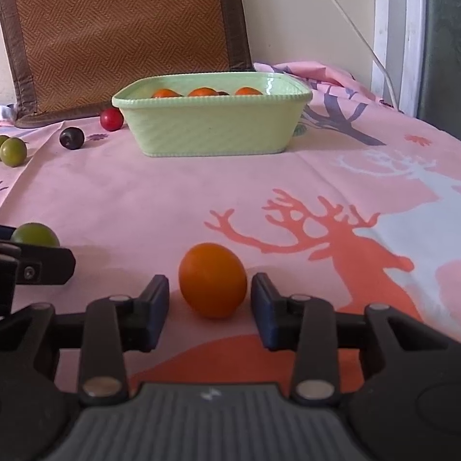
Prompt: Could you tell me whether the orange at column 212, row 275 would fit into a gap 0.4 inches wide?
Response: no

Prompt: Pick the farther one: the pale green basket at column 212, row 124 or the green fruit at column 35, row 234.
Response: the pale green basket

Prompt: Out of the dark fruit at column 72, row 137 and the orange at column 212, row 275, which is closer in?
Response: the orange

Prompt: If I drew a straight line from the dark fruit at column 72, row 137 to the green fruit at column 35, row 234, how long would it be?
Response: 7.4 inches

